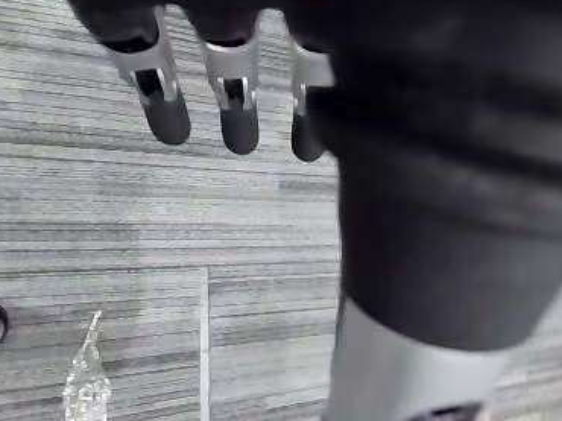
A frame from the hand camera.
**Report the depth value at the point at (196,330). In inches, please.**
22.0in

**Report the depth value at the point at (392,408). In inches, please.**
3.0in

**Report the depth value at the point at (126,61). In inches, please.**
5.1in

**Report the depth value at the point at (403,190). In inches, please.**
2.4in

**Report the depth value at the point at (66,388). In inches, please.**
19.7in

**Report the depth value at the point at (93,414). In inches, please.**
20.0in

